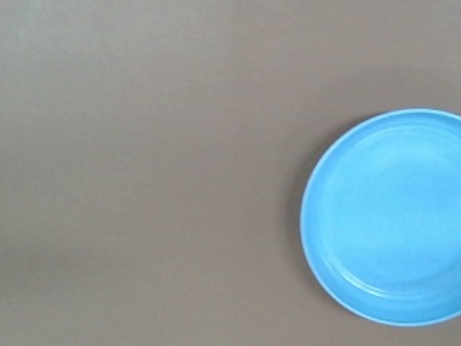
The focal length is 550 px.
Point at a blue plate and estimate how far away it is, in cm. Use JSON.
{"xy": [413, 205], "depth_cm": 49.4}
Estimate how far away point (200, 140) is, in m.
0.488
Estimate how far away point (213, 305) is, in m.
0.520
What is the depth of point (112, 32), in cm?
46.8
